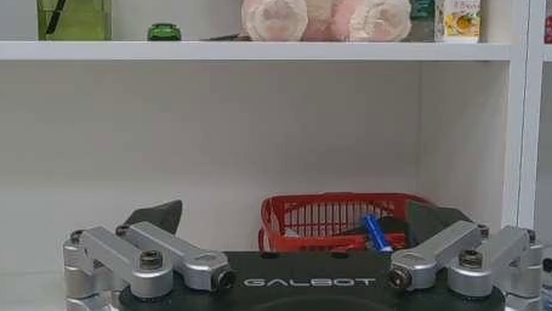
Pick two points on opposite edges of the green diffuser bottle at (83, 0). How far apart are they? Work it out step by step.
Real span ≈ 9.9 cm
Edges: (37, 0), (111, 0)
Span in the image = 111 − 37 = 74 px
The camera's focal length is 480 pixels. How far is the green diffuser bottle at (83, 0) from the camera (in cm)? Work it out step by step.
Distance from the camera = focal length × real span / span in the image = 480 × 9.9 / 74 = 64.2 cm
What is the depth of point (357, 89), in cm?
74.2
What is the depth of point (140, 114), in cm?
71.7
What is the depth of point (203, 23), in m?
0.713
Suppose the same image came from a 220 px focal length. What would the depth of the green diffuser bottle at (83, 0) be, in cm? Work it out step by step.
Distance from the camera = focal length × real span / span in the image = 220 × 9.9 / 74 = 29.4 cm
